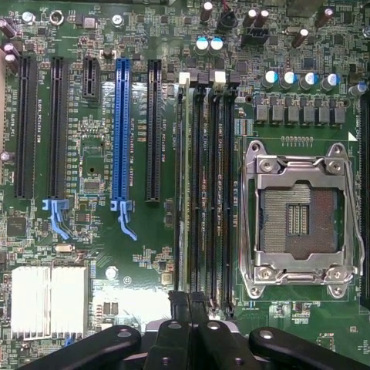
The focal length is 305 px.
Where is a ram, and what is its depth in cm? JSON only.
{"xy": [186, 186], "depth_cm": 19.6}
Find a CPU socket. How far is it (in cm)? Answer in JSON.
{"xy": [302, 218], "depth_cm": 19.9}
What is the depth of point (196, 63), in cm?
20.3
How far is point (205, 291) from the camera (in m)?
0.195
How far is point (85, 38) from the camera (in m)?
0.200
